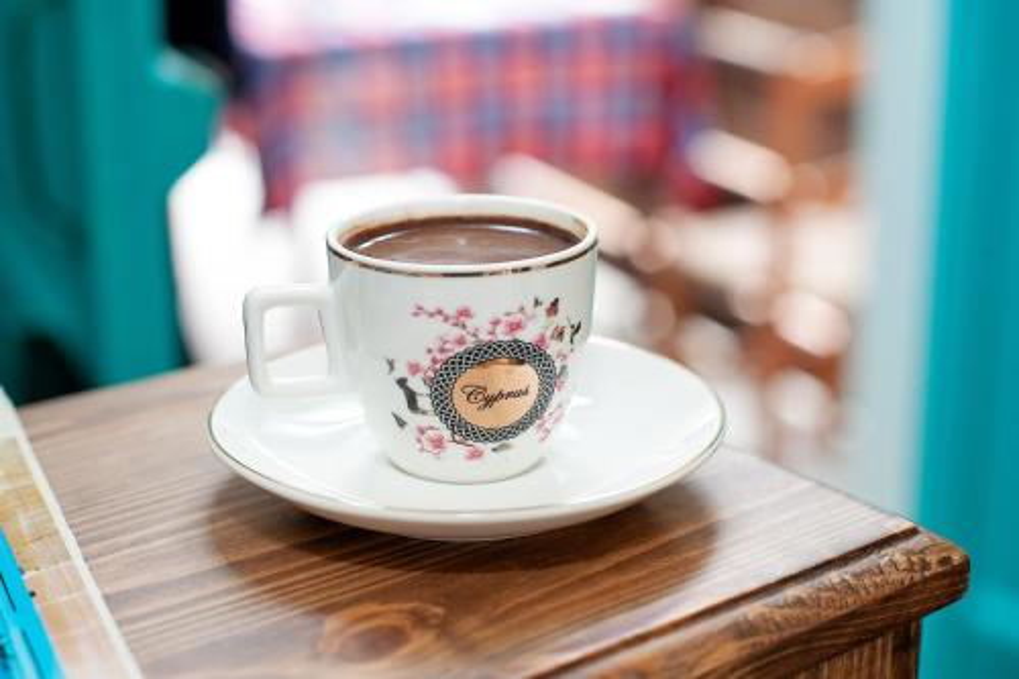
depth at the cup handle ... 50.2 centimetres.
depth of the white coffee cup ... 47.7 centimetres.
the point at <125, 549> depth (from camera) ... 48.4 centimetres.
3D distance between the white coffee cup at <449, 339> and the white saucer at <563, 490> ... 4.5 centimetres.
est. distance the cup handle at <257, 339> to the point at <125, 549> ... 5.7 centimetres.
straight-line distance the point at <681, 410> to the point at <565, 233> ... 5.2 centimetres.
